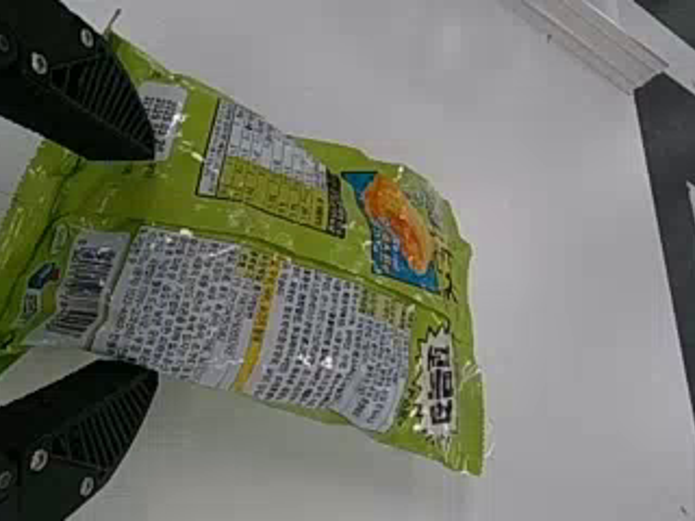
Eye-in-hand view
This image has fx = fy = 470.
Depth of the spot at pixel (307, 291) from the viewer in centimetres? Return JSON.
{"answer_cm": 18.9}
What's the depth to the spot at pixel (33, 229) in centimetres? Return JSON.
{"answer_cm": 17.6}
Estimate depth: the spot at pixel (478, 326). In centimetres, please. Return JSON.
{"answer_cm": 31.2}
